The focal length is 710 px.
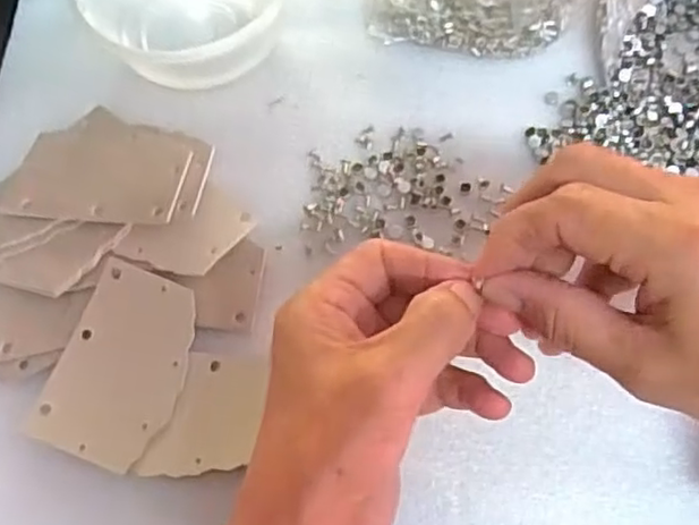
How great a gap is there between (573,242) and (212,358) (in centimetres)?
17.3

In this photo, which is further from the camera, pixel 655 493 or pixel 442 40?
pixel 442 40

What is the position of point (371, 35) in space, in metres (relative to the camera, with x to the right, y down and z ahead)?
(0.013, -0.121, 0.396)

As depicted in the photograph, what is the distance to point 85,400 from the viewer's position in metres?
0.316

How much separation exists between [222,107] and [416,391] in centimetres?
21.4

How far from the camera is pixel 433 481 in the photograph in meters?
0.296

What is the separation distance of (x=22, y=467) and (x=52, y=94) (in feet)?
0.663

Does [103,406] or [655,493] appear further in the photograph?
[103,406]

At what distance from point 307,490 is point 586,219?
0.122 m

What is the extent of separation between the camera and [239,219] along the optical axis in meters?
0.345

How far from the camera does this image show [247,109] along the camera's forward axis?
381 mm

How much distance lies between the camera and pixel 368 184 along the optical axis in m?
0.359

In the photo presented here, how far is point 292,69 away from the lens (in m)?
0.395

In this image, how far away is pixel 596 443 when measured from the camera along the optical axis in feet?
0.972

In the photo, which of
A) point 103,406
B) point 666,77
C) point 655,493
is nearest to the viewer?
point 655,493

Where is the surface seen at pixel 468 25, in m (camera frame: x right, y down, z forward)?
(0.065, -0.124, 0.385)

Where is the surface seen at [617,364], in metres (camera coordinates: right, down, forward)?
(0.090, 0.034, 0.230)

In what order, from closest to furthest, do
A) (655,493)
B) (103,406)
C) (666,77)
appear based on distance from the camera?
1. (655,493)
2. (103,406)
3. (666,77)

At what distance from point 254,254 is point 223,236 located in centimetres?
1.7

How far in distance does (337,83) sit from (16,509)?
254mm

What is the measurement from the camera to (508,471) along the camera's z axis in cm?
29.5

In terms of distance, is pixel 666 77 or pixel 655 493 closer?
pixel 655 493

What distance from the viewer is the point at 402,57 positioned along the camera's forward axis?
0.390 metres
